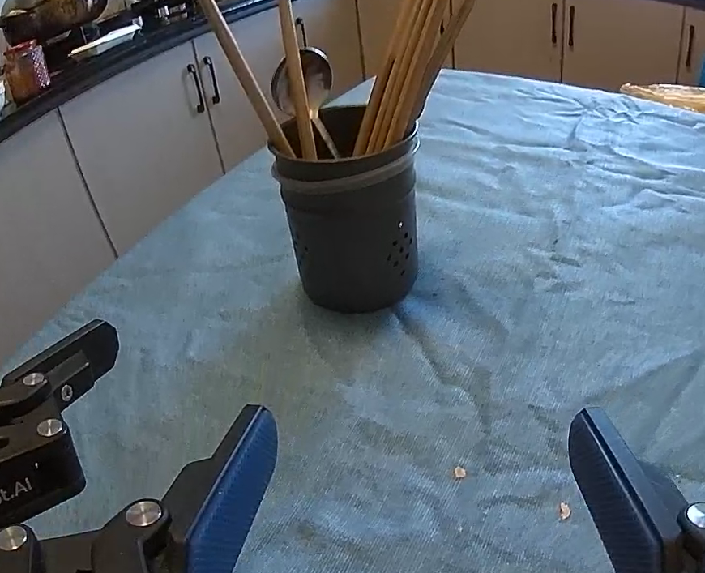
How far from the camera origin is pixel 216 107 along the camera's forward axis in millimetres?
1196

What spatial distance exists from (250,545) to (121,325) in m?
0.185

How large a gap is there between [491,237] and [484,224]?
1.7 cm

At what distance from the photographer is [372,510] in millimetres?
200

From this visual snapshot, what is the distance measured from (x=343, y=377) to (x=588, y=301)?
0.152 meters

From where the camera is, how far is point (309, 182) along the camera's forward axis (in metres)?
0.243

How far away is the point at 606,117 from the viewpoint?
47.2cm

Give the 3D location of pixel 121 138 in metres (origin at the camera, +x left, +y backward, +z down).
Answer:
(0.514, -0.976, -0.316)

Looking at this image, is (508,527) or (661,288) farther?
(661,288)

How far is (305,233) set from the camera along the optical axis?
26.8 cm

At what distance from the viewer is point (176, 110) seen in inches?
42.78

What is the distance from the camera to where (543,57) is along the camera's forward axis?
135.4cm

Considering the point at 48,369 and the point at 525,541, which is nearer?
the point at 48,369

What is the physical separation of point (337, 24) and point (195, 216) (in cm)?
137.0

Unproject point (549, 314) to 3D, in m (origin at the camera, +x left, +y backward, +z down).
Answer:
(-0.113, -0.273, 0.016)

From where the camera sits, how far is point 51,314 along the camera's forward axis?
3.036 ft

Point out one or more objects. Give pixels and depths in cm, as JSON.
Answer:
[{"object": "dark grey utensil holder", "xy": [355, 229], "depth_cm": 25.8}, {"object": "teal tablecloth", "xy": [675, 306], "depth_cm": 26.0}, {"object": "metal spoon", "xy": [316, 83], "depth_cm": 27.2}]

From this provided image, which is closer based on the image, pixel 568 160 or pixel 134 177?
pixel 568 160
